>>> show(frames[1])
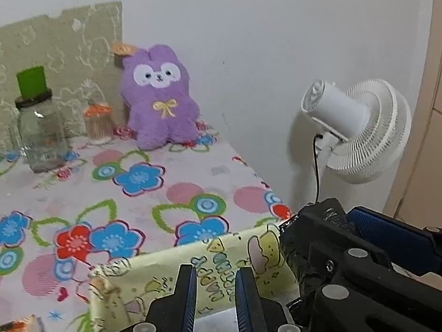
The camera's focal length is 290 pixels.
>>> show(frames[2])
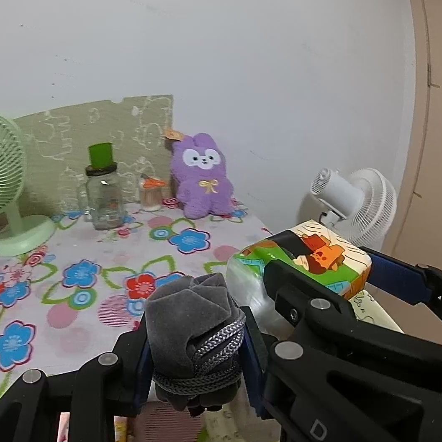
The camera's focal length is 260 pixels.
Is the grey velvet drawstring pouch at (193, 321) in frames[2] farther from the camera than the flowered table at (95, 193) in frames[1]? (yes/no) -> No
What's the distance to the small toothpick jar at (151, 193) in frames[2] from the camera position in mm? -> 599
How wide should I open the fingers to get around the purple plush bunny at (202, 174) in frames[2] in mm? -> 130
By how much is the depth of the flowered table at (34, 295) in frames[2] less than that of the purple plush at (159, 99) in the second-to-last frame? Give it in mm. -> 134
